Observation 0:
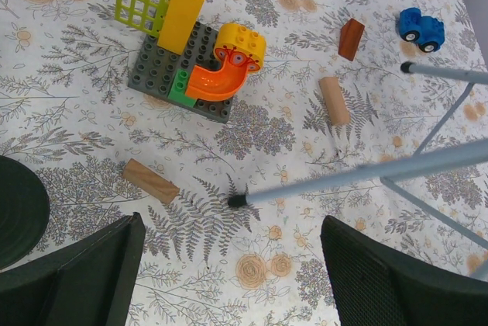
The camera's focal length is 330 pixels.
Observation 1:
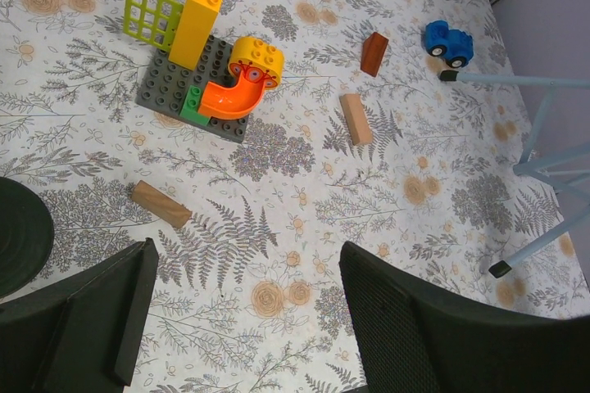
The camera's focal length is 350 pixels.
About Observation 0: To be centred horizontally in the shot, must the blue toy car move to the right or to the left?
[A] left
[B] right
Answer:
A
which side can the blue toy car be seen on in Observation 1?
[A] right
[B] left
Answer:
A
